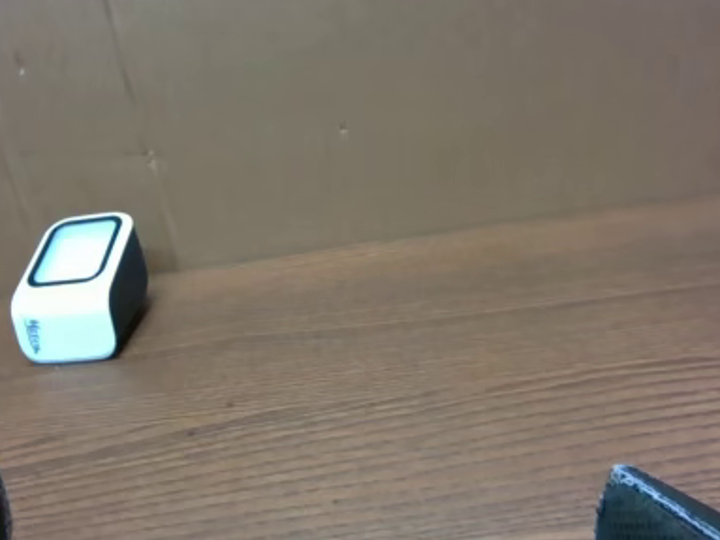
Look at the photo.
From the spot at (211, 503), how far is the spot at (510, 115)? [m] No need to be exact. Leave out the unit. 0.44
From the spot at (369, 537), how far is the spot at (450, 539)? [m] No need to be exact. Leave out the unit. 0.04
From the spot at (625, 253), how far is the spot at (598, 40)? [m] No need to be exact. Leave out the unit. 0.19
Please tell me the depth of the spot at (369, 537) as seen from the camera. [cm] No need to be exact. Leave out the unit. 31
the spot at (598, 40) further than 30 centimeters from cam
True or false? True.
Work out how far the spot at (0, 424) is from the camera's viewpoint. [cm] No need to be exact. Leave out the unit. 43
